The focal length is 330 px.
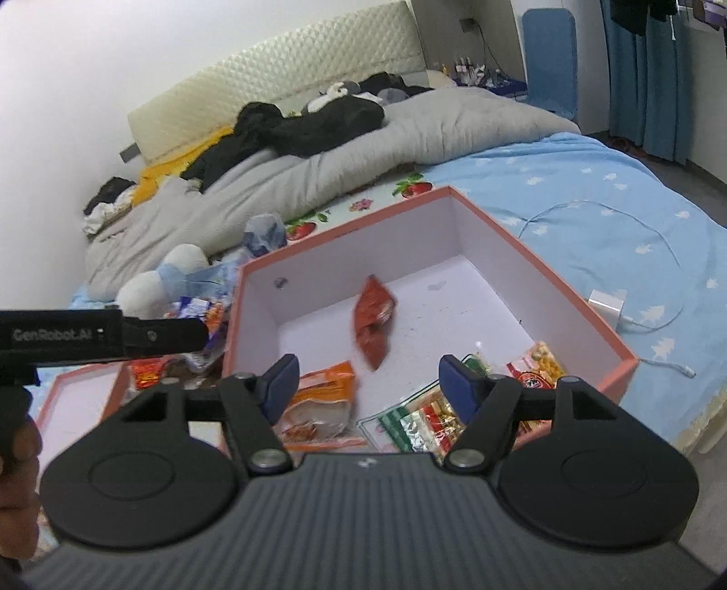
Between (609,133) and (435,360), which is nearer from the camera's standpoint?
(435,360)

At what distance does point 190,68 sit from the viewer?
153.5 cm

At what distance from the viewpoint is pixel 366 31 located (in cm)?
154.8

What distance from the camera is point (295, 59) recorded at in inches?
62.57

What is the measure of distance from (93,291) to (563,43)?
6.971ft

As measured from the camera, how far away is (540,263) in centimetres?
26.9

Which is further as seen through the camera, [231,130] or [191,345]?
[231,130]

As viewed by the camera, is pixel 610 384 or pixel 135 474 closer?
pixel 135 474

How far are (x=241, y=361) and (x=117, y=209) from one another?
6.247 ft

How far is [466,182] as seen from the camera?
2.172 ft

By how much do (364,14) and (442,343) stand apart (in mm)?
1949

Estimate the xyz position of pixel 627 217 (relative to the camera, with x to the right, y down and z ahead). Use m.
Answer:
(0.440, -0.108, 0.438)

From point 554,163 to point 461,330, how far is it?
0.488 metres

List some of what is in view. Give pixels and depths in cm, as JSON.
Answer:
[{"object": "bed", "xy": [590, 191], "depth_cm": 52.3}]

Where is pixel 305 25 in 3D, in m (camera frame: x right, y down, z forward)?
(-0.360, -1.495, 1.530)

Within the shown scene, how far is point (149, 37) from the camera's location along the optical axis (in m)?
1.332

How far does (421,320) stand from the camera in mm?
427

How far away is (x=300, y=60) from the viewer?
1.595m
